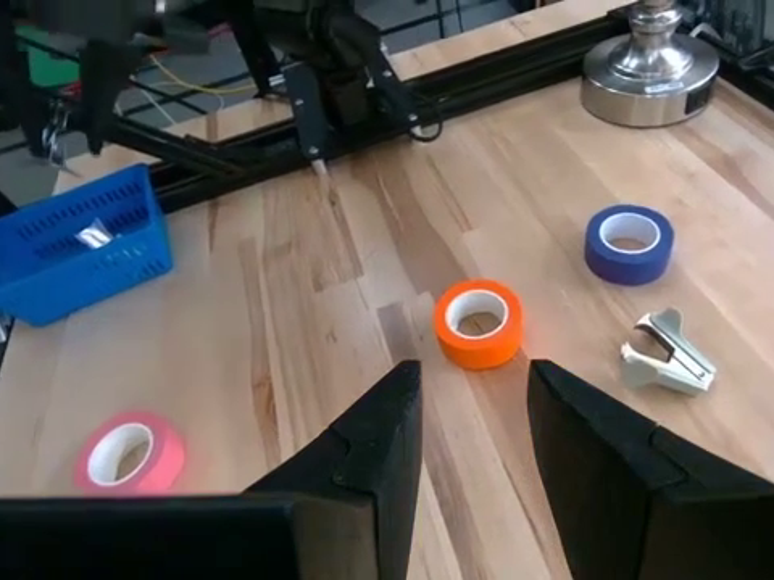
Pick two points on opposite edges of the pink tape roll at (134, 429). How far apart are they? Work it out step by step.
Actual span ≈ 6.4 cm
Edges: (81, 453), (184, 453)
Span in pixels = 184 − 81 = 103 px
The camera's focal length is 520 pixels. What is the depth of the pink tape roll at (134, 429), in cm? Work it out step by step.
Distance from the camera = focal length × actual span ÷ span in pixels = 520 × 6.4 ÷ 103 = 32.3 cm
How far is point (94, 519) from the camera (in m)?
0.035
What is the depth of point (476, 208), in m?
0.469
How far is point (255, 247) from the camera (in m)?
0.487
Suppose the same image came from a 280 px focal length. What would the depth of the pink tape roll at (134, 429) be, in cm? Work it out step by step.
Distance from the camera = focal length × actual span ÷ span in pixels = 280 × 6.4 ÷ 103 = 17.4 cm
